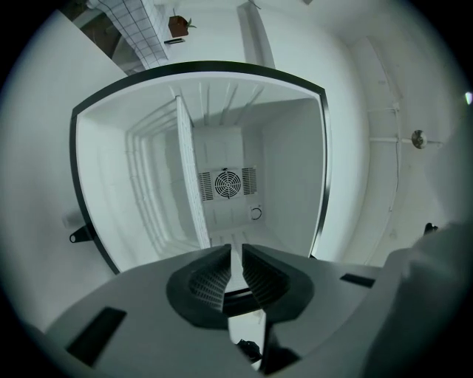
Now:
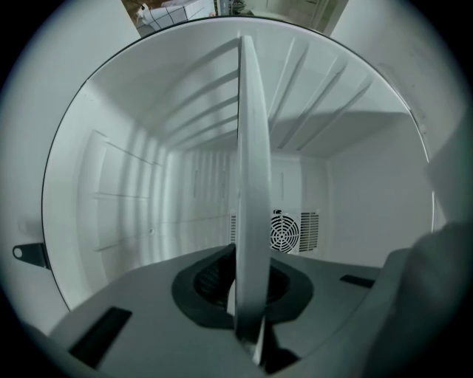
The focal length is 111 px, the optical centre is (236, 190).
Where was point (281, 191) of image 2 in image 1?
[225, 155]
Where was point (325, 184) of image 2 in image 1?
[261, 147]
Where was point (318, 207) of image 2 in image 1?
[255, 163]
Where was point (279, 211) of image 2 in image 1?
[225, 168]
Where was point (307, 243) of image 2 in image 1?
[249, 188]
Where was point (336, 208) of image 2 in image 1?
[268, 164]
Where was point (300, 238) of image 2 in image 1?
[243, 185]
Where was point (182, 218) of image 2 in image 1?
[163, 183]
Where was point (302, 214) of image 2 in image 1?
[243, 169]
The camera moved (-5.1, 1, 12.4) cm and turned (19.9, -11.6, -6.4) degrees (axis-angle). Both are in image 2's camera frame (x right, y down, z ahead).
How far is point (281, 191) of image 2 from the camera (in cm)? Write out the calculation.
In image 1: (225, 155)
Lens distortion: small
Corrected for the turn = (225, 155) rotated by (-19.9, 11.6, 6.4) degrees = (249, 195)
Disparity in x = 249 − 281 = -32 px
Pixels from centre = 249 − 236 = 13 px
Depth = (focal length × move right − pixels from centre × move ahead) / disparity = (111 × (-5.1) − 13 × 12.4) / (-32) = (-566.1 − 161.2) / (-32) = -727.3 / (-32) = 22.7 cm
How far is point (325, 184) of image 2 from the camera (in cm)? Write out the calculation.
In image 1: (261, 147)
Lens distortion: too large to triangulate
Depth ≈ 22.4 cm
